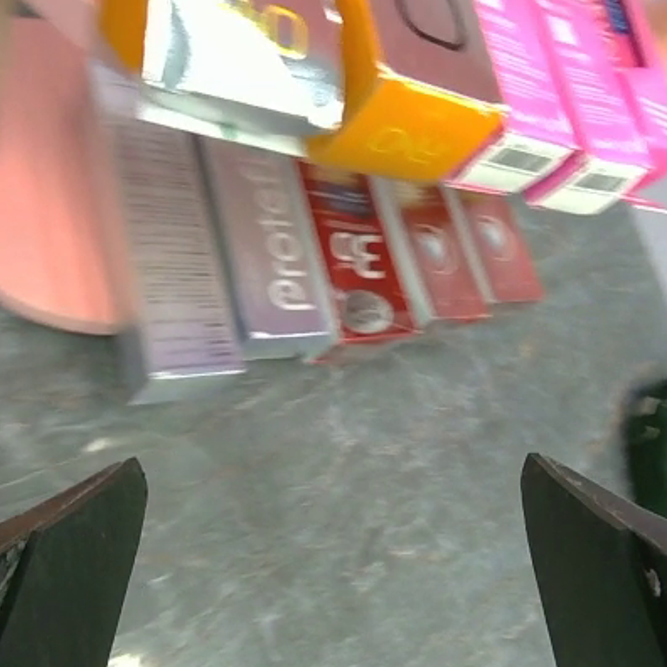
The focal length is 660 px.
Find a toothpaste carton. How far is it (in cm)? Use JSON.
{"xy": [612, 162], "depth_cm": 23.1}
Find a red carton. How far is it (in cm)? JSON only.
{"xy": [373, 305], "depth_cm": 36.4}
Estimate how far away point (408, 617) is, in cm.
39.7
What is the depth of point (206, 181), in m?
0.332
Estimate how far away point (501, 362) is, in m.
0.518
